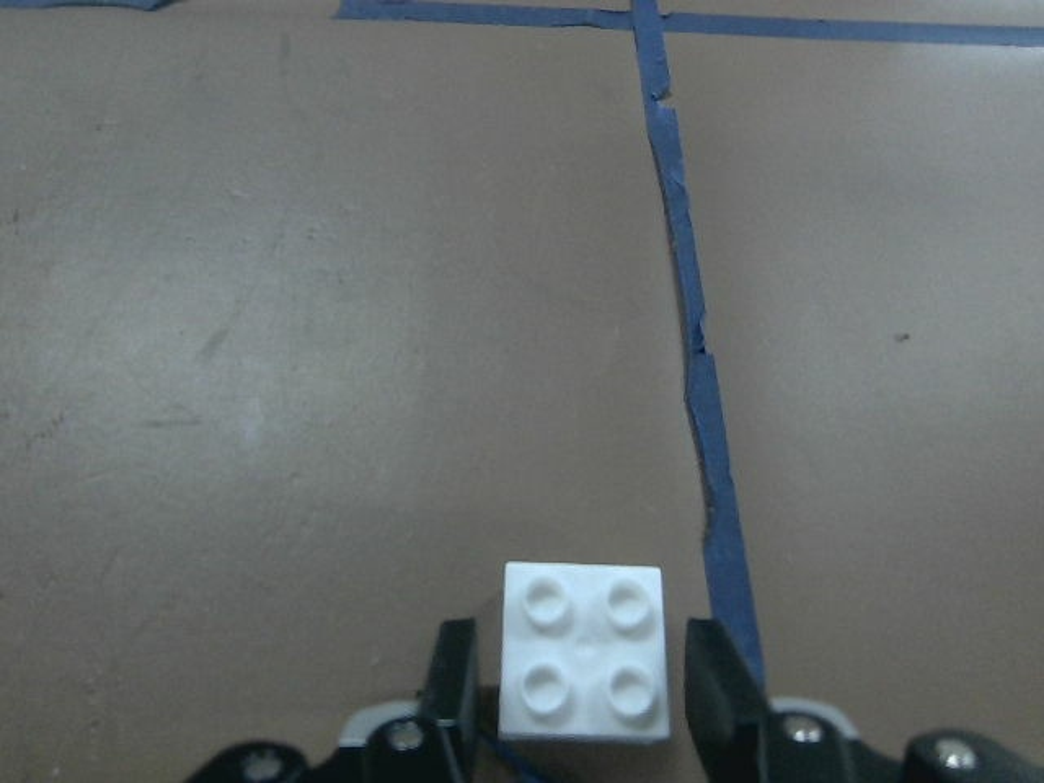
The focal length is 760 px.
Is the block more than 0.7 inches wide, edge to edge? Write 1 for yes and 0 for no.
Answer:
1
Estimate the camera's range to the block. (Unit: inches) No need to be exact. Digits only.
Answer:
6
